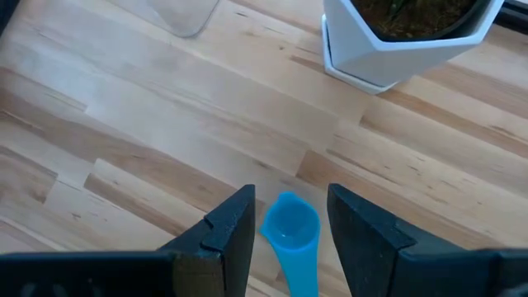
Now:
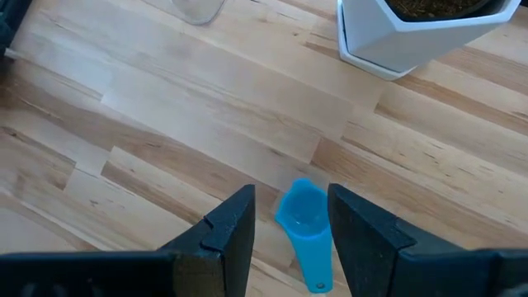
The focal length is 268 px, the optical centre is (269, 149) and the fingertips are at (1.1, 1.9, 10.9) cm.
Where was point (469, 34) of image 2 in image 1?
[445, 54]
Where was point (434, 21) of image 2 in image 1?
[411, 41]
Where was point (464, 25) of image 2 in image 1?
[440, 47]
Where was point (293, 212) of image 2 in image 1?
[278, 225]
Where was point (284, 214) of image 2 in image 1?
[269, 226]
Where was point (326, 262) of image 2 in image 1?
[311, 275]
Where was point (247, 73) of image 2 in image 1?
[235, 86]
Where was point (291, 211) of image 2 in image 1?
[277, 224]
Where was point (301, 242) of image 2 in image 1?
[287, 255]
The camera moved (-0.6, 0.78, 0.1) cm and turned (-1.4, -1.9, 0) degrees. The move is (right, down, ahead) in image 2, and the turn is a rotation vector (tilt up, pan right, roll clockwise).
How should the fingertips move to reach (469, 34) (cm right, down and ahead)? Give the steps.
In image 1: (445, 54)
Lens distortion: small, but there's too little parallax to triangulate reliably
Estimated depth ≈ 20.2 cm
Right of the camera ≈ 15.2 cm
Down from the camera ≈ -8.8 cm
Offset = (right, down, depth) - fingertips = (15.2, -8.8, 20.2) - (1.1, 1.9, 10.9) = (14.1, -10.7, 9.3) cm
Between the fingers? no
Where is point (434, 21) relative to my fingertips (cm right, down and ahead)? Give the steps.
In image 1: (411, 41)
Lens distortion: small, but there's too little parallax to triangulate reliably
Estimated depth ≈ 19.9 cm
Right of the camera ≈ 12.4 cm
Down from the camera ≈ -9.7 cm
Offset = (right, down, depth) - fingertips = (12.4, -9.7, 19.9) - (1.1, 1.9, 10.9) = (11.3, -11.6, 9.0) cm
Between the fingers? no
